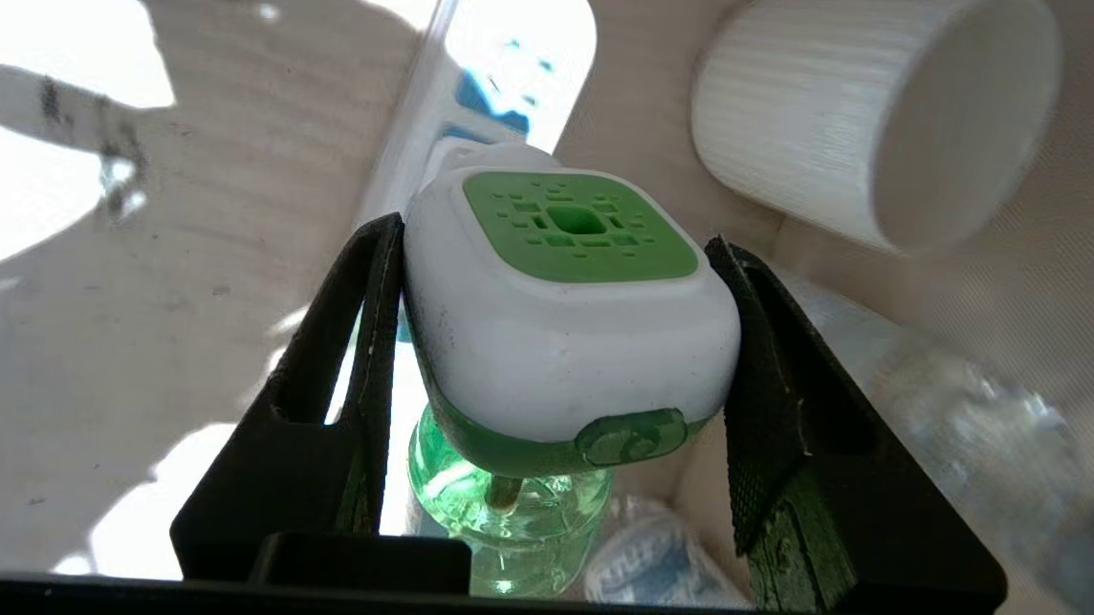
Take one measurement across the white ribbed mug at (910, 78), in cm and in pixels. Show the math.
Physical size: about 12.2 cm
Edges: (742, 10), (1041, 131)
Size in the image = sqrt((1041 - 742)^2 + (131 - 10)^2) = 323 px
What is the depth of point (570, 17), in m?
0.210
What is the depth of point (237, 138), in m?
0.211
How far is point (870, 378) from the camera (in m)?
0.226
